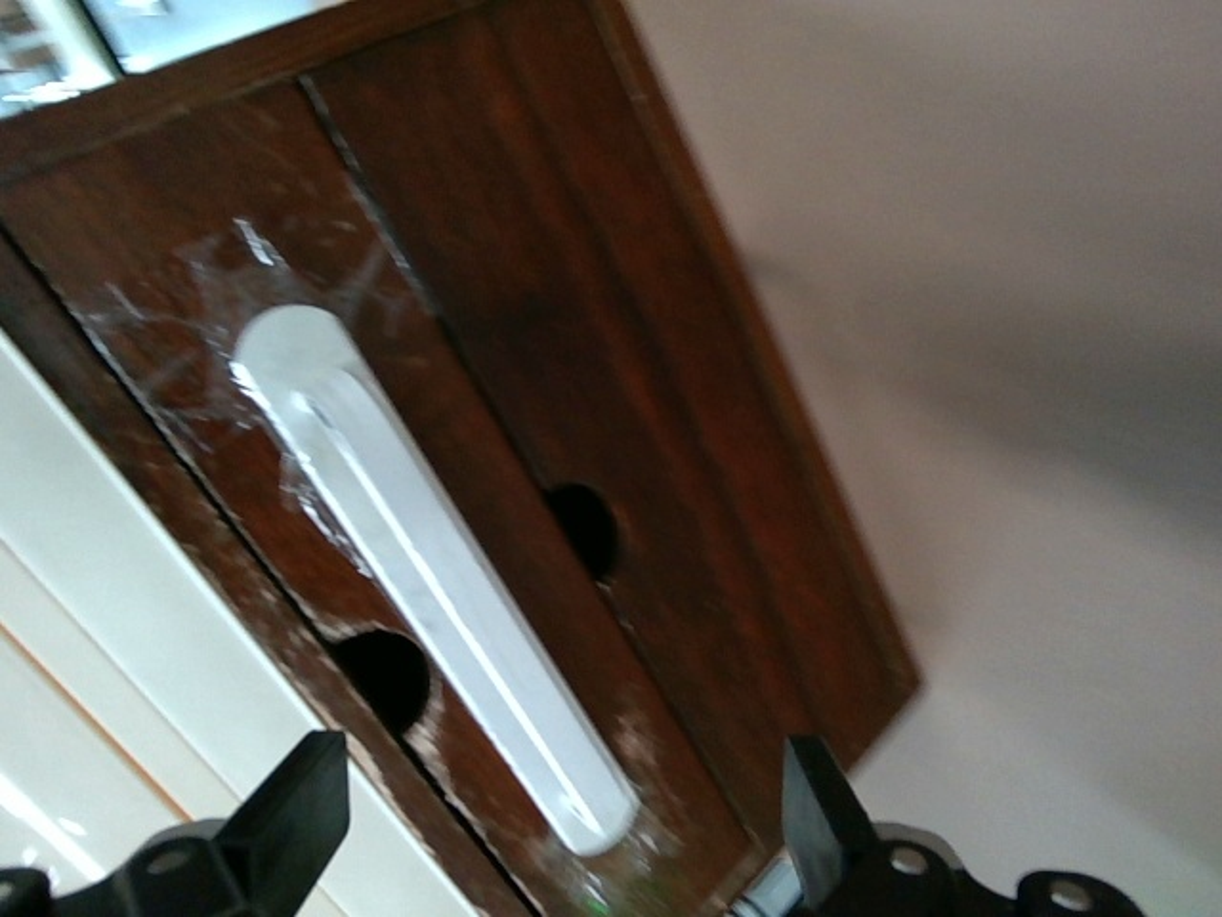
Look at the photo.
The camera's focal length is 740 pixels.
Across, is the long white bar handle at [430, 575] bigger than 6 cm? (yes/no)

No.

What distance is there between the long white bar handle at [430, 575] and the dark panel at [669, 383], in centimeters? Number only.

11.7

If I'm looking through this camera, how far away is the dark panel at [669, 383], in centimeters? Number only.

28.7

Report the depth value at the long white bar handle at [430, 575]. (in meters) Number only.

0.230

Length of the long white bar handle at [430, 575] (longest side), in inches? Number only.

8.5

